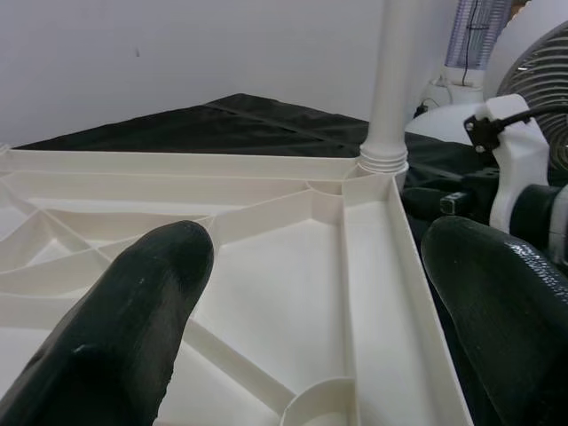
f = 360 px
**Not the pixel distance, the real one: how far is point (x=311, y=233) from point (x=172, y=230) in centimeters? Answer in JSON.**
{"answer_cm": 21.2}

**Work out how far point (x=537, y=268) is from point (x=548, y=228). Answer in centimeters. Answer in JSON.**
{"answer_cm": 24.1}

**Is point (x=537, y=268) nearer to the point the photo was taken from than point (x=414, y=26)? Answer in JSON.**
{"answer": true}

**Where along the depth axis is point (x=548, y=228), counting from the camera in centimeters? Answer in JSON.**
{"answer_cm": 26.2}

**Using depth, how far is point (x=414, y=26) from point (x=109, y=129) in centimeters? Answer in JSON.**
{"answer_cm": 43.3}

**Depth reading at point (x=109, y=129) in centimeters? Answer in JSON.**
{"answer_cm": 53.3}

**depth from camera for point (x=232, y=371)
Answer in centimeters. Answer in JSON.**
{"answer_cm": 17.4}

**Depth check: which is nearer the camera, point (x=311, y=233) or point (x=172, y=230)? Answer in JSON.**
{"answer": "point (x=172, y=230)"}

